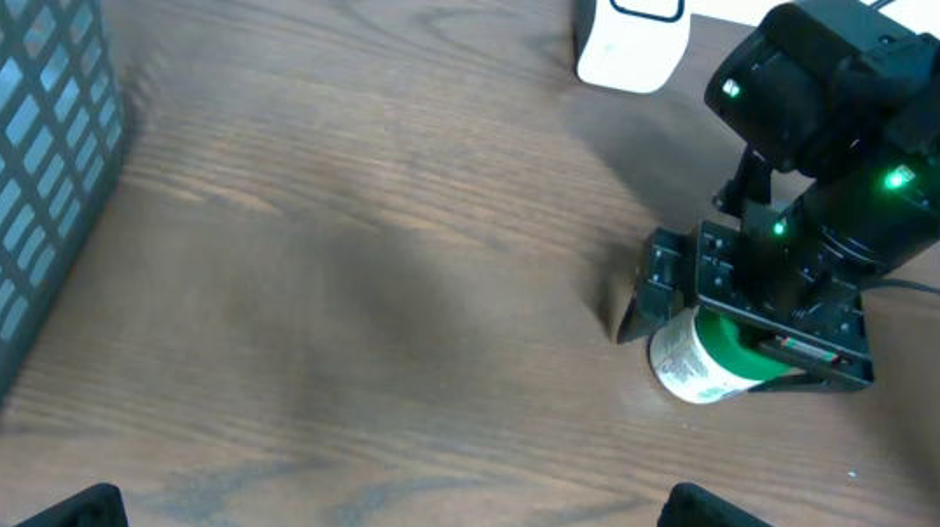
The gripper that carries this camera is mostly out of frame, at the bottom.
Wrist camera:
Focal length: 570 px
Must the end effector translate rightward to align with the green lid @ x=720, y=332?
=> Yes.
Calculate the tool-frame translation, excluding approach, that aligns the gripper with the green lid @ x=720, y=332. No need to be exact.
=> 8 inches right / 4 inches down.
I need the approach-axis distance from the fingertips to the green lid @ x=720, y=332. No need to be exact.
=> ~9 inches.
